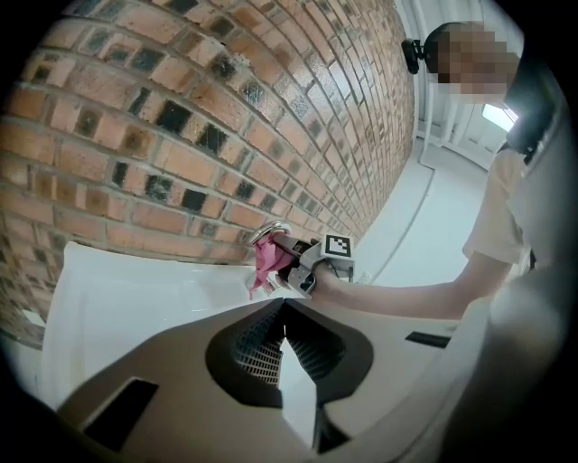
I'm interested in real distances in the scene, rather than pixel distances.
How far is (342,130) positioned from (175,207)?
0.515 metres

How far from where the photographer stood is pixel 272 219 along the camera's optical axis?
0.411 meters

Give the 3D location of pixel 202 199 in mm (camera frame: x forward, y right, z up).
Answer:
(252, -173, 61)

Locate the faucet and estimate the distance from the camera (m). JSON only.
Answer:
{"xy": [266, 230], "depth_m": 0.294}

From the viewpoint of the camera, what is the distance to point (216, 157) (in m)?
0.224

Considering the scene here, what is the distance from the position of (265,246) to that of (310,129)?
0.323m

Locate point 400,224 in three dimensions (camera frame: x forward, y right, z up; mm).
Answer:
(1221, 1232, 45)

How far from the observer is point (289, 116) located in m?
0.257

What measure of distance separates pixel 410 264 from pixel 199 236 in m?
1.720

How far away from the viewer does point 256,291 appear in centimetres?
42.8

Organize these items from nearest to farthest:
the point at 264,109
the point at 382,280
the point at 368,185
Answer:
1. the point at 264,109
2. the point at 368,185
3. the point at 382,280

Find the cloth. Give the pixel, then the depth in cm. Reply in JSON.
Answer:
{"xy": [264, 265], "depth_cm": 30.8}

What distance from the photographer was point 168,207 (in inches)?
8.40

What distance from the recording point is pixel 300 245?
0.290 metres

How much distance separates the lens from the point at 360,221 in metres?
1.038

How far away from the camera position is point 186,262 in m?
0.300

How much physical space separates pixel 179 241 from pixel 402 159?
1743 millimetres

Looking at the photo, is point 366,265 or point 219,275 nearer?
point 219,275

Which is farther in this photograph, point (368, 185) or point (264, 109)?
point (368, 185)
